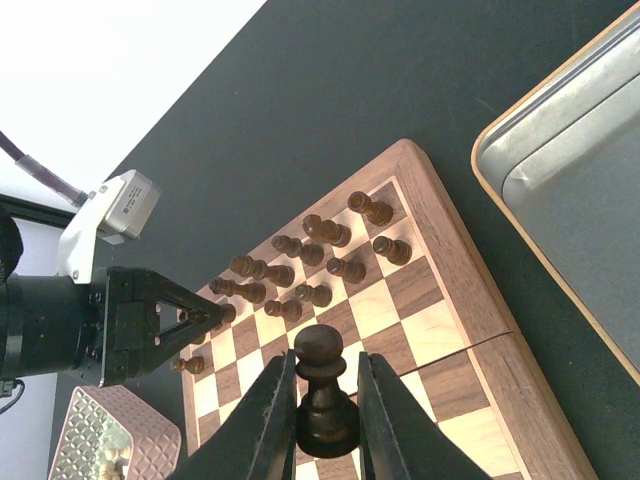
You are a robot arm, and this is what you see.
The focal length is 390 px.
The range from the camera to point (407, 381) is 22.5 centimeters.
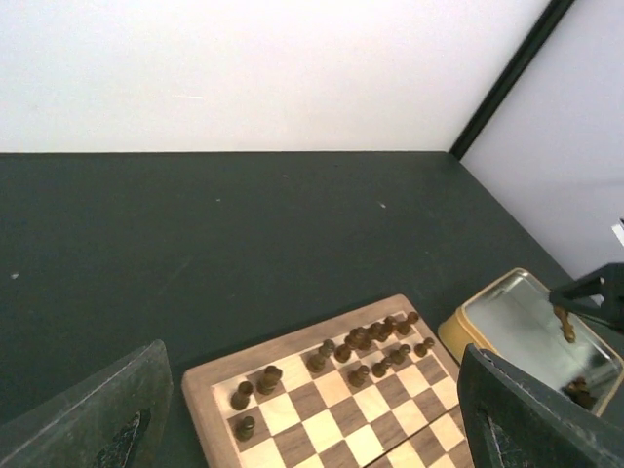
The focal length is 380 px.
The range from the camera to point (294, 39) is 56.4 centimeters.
